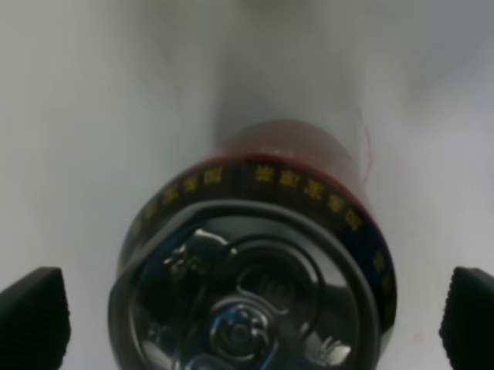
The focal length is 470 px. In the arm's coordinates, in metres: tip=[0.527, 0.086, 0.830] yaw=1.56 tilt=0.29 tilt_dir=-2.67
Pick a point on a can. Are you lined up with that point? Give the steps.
Can: pixel (255, 255)
Where the gripper would land: (258, 302)
Offset right in the image: about 0.002 m
Offset up in the image: about 0.020 m
Image right, in the arm's axes = (cos(yaw), sin(yaw)) = (cos(1.56), sin(1.56)) = (0.011, 1.000)
Image up, in the arm's axes = (-sin(yaw), cos(yaw)) = (-1.000, 0.011)
Move = offset right * image right + offset up * image up = 0.002 * (0.011, 1.000) + 0.020 * (-1.000, 0.011) = (-0.020, 0.002) m
New position = tip + move = (0.527, 0.086) + (-0.020, 0.002) = (0.507, 0.088) m
Distance to move = sqrt((-0.020)^2 + 0.002^2) = 0.02010 m
Lined up (within 0.02 m)? 0.02010 >= 0.02, so no
